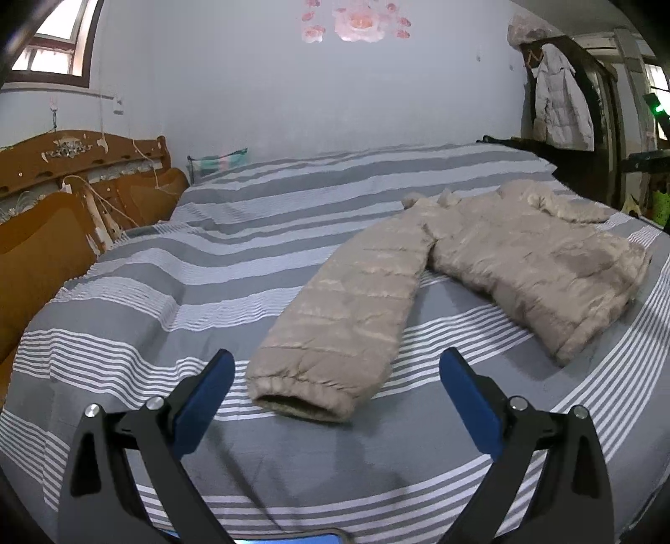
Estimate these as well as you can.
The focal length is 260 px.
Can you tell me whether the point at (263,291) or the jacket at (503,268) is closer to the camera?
jacket at (503,268)
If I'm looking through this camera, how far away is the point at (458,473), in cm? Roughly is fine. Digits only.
13
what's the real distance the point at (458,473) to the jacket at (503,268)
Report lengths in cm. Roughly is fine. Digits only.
23
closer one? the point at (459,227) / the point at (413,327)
point at (413,327)
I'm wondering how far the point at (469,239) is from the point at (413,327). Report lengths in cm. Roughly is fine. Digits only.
19
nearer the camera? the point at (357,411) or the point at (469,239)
point at (357,411)
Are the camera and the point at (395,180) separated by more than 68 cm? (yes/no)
Yes.
